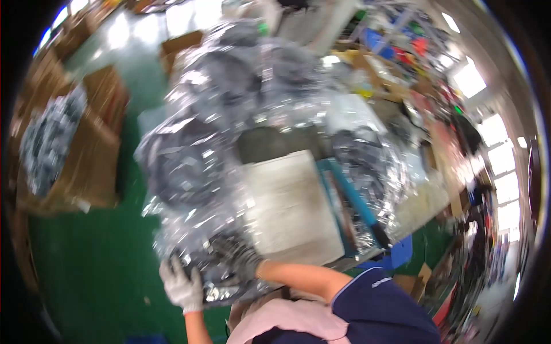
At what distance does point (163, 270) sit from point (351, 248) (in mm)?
623

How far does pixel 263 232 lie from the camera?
1.701 ft

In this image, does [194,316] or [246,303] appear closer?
[194,316]

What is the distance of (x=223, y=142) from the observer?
42.9 centimetres

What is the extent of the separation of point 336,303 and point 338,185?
414mm

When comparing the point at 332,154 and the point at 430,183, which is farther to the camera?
the point at 430,183

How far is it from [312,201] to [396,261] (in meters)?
1.029

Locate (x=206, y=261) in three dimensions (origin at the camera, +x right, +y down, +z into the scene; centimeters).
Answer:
(-19.2, 22.8, 42.8)

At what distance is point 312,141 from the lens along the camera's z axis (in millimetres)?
704

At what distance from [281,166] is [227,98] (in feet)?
0.903

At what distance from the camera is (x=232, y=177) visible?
0.410 m

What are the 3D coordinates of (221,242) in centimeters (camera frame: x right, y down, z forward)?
(-15.5, 18.2, 47.3)

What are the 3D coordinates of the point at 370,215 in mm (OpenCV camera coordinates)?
(288, 106, 469)

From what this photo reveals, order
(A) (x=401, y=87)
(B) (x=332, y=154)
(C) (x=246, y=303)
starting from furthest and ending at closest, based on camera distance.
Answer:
(A) (x=401, y=87)
(B) (x=332, y=154)
(C) (x=246, y=303)

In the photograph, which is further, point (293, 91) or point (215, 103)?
point (293, 91)

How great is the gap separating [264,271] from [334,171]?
15.70 inches

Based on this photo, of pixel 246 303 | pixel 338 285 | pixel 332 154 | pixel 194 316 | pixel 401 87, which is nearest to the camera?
pixel 338 285

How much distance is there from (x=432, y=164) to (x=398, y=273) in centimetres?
142.7

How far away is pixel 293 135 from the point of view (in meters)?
0.691

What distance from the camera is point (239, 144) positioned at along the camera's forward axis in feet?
2.163

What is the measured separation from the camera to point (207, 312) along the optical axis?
2.984ft

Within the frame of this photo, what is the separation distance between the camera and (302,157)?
613 millimetres

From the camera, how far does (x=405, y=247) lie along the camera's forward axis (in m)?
0.997
